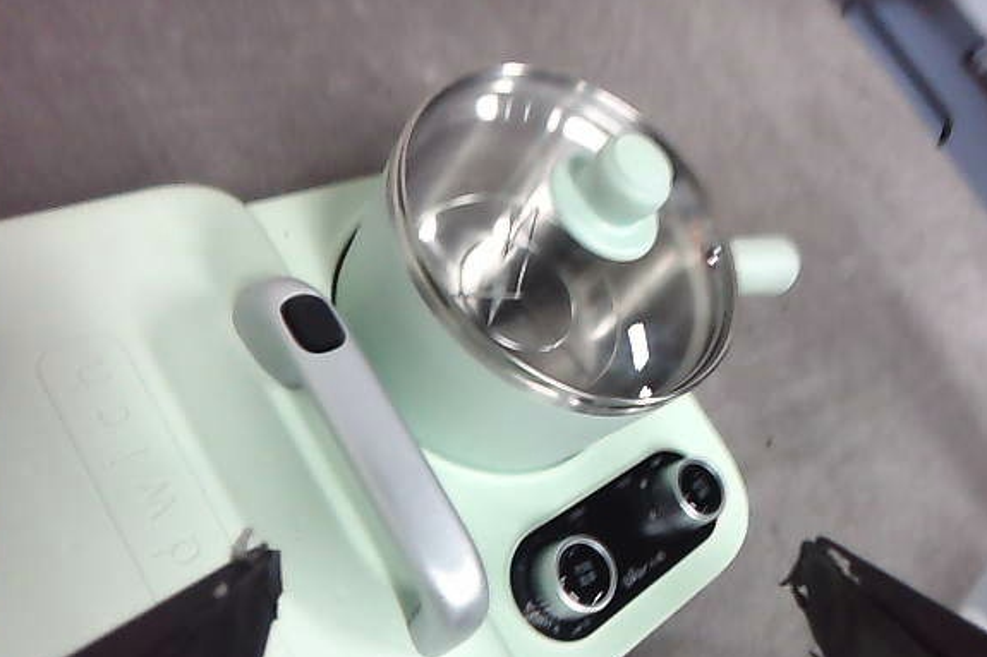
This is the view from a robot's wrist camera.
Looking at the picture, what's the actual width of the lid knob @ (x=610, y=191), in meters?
About 0.043 meters across.
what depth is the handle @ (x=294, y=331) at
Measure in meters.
It's 0.261 meters away.
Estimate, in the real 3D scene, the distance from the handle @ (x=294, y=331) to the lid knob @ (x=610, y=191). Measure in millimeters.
Close to 121 millimeters.
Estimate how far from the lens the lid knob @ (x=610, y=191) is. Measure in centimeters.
28.2 centimeters or so.
